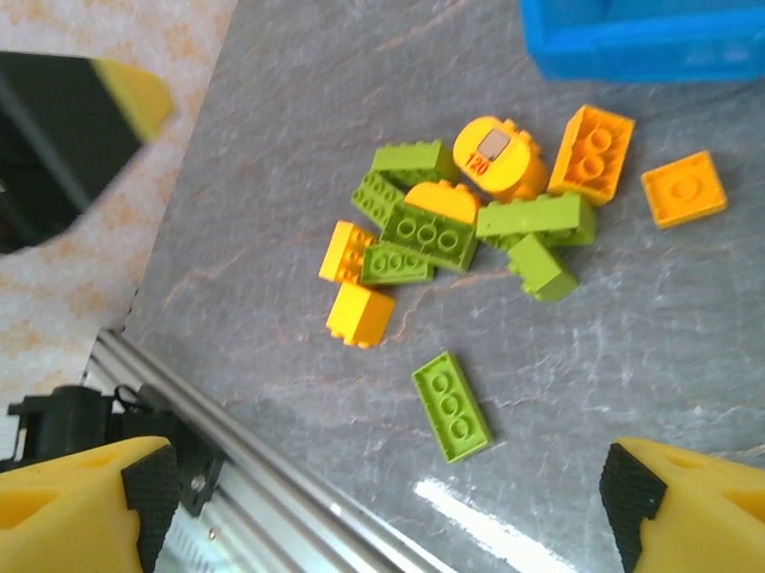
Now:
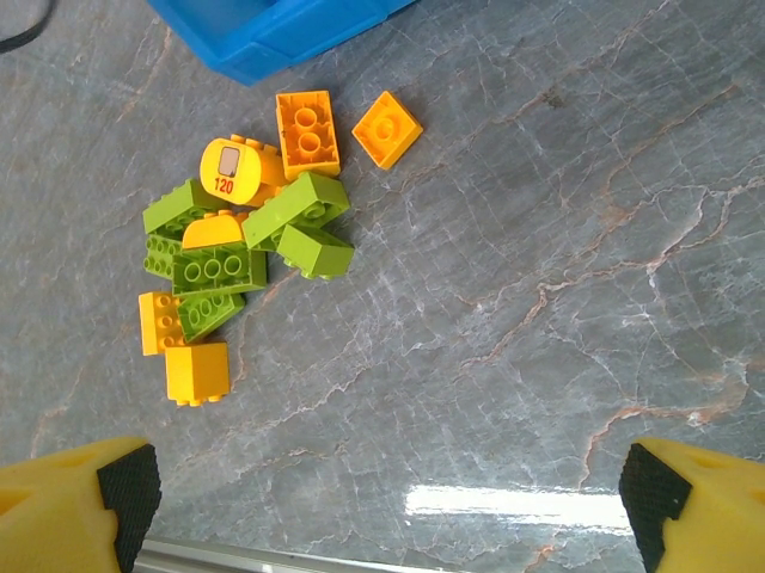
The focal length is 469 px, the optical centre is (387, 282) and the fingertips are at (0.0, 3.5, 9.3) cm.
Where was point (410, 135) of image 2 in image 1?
[711, 208]
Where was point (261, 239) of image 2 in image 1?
[492, 233]
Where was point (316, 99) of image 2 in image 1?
[616, 125]
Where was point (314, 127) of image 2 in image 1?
[604, 152]
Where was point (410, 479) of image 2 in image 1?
[530, 522]
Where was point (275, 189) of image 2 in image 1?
[527, 192]
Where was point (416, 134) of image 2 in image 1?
[717, 209]
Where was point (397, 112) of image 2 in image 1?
[705, 178]
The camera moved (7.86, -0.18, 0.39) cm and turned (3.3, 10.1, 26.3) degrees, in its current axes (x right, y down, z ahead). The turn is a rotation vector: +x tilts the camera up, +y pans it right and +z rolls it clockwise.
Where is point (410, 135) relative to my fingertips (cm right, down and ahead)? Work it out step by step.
In image 1: (711, 208)
Lens distortion: small
Corrected for the turn = (711, 208) rotated by (-3.3, -10.1, -26.3) degrees = (548, 135)
Disparity in x = 548 − 410 = 138 px
Pixels from centre = 548 − 387 = 161 px
Depth = (focal length × move right − pixels from centre × move ahead) / disparity = (469 × 7.86 − 161 × 0.39) / 138 = (3686.34 − 62.79) / 138 = 3623.55 / 138 = 26.3 cm
Right of the camera = (x − centre x) × depth / focal length = (410 − 387) × 26.3 / 469 = 1.3 cm
Down from the camera = (y − centre y) × depth / focal length = (135 − 282) × 26.3 / 469 = -8.2 cm
From the fingertips = (right, down, depth) − fingertips = (1.3, -8.2, 26.3) − (0.0, 3.5, 9.3) = (1.3, -11.7, 17.0) cm
If I closed now, would that point be between the fingertips? no
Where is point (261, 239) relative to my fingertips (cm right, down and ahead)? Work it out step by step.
In image 1: (492, 233)
Lens distortion: small
Corrected for the turn = (492, 233) rotated by (-3.3, -10.1, -26.3) degrees = (385, 238)
Disparity in x = 385 − 261 = 124 px
Pixels from centre = 385 − 387 = -2 px
Depth = (focal length × move right − pixels from centre × move ahead) / disparity = (469 × 7.86 − (-2) × 0.39) / 124 = (3686.34 − (-0.78)) / 124 = 3687.12 / 124 = 29.7 cm
Right of the camera = (x − centre x) × depth / focal length = (261 − 387) × 29.7 / 469 = -8.0 cm
Down from the camera = (y − centre y) × depth / focal length = (239 − 282) × 29.7 / 469 = -2.7 cm
From the fingertips = (right, down, depth) − fingertips = (-8.0, -2.7, 29.7) − (0.0, 3.5, 9.3) = (-8.0, -6.2, 20.4) cm
If I closed now, would that point be between the fingertips? no
